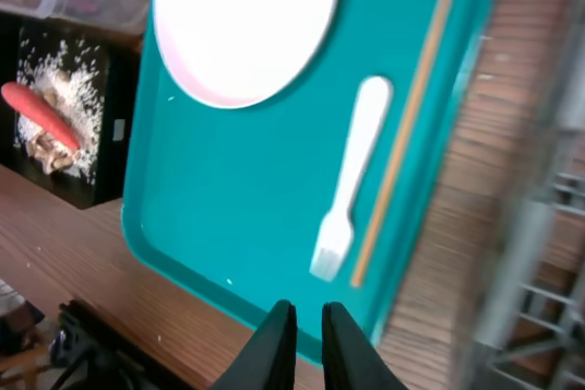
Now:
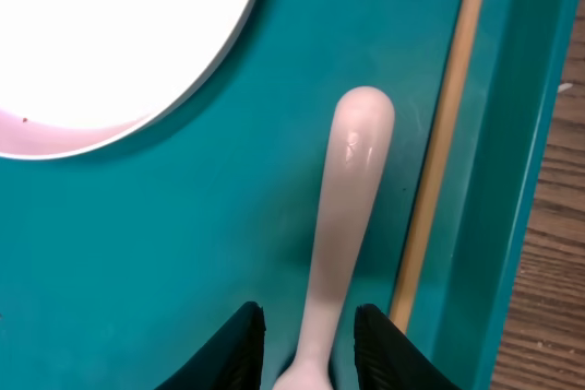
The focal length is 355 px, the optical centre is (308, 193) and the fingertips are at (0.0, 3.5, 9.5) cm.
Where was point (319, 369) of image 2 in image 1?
[345, 212]
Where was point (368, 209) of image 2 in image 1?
[372, 138]
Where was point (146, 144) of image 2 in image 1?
[275, 101]
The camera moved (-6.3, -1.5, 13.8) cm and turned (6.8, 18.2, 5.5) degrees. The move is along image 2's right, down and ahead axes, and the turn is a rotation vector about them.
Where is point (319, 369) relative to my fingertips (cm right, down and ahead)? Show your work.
In image 1: (345, 212)
Lens distortion: small
With the camera's turn undone = (345, 212) rotated by (-6.8, -18.2, -5.5) degrees = (235, 258)
Disparity in y = 258 - 369 = -111 px
Pixels from centre = 258 - 193 = 65 px
Depth = (focal length × move down - pixels from centre × move ahead) / disparity = (355 × (-1.5) - 65 × 13.8) / (-111) = (-532.5 - 897) / (-111) = -1429.5 / (-111) = 12.9 cm
Right of the camera = (x - centre x) × depth / focal length = (319 - 308) × 12.9 / 355 = 0.4 cm
Down from the camera = (y - centre y) × depth / focal length = (369 - 193) × 12.9 / 355 = 6.4 cm
From the fingertips = (right, down, depth) - fingertips = (0.4, 6.4, 12.9) - (0.0, 3.5, 9.5) = (0.4, 2.9, 3.4) cm
Between the fingers? no
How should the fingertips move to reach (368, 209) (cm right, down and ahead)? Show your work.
In image 1: (372, 138)
Lens distortion: small
With the camera's turn undone = (372, 138) rotated by (-6.8, -18.2, -5.5) degrees = (255, 181)
Disparity in x = 255 - 368 = -113 px
Pixels from centre = 255 - 308 = -53 px
Depth = (focal length × move right - pixels from centre × move ahead) / disparity = (355 × (-6.3) - (-53) × 13.8) / (-113) = (-2236.5 - (-731.4)) / (-113) = -1505.1 / (-113) = 13.3 cm
Right of the camera = (x - centre x) × depth / focal length = (368 - 308) × 13.3 / 355 = 2.2 cm
Down from the camera = (y - centre y) × depth / focal length = (209 - 193) × 13.3 / 355 = 0.6 cm
From the fingertips = (right, down, depth) - fingertips = (2.2, 0.6, 13.3) - (0.0, 3.5, 9.5) = (2.2, -2.9, 3.8) cm
Between the fingers? no
